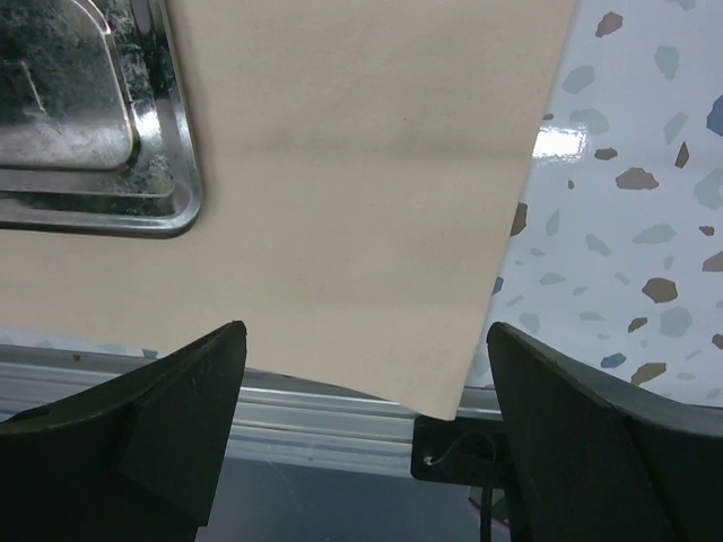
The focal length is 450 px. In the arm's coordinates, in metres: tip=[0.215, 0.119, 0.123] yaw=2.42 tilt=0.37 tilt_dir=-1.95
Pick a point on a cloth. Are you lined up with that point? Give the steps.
Cloth: pixel (362, 169)
Spot straight below the gripper: (395, 208)
Error right in the picture ≈ -0.018 m
Error up in the picture ≈ 0.021 m
Picture right, in the arm's axes = (cos(yaw), sin(yaw)) = (cos(2.42), sin(2.42)) = (-0.751, 0.661)
Picture up, in the arm's axes = (-sin(yaw), cos(yaw)) = (-0.661, -0.751)
Move = error right * picture right + error up * picture up = -0.018 * (-0.751, 0.661) + 0.021 * (-0.661, -0.751) = (0.000, -0.028) m
Goal = tip + move = (0.215, 0.119) + (0.000, -0.028) = (0.215, 0.091) m
Distance to move = sqrt(0.000^2 + (-0.028)^2) = 0.028 m
Lined up (within 0.02 m)? 0.028 >= 0.02, so no
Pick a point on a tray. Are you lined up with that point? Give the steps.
Tray: pixel (101, 137)
Spot straight below the gripper: (395, 208)
Error right in the picture ≈ -0.163 m
Error up in the picture ≈ 0.037 m
Picture right, in the arm's axes = (cos(yaw), sin(yaw)) = (cos(2.42), sin(2.42)) = (-0.751, 0.661)
Picture up, in the arm's axes = (-sin(yaw), cos(yaw)) = (-0.661, -0.751)
Move = error right * picture right + error up * picture up = -0.163 * (-0.751, 0.661) + 0.037 * (-0.661, -0.751) = (0.098, -0.136) m
Goal = tip + move = (0.215, 0.119) + (0.098, -0.136) = (0.313, -0.017) m
Distance to move = sqrt(0.098^2 + (-0.136)^2) = 0.168 m
Lined up (within 0.02 m)? 0.168 >= 0.02, so no
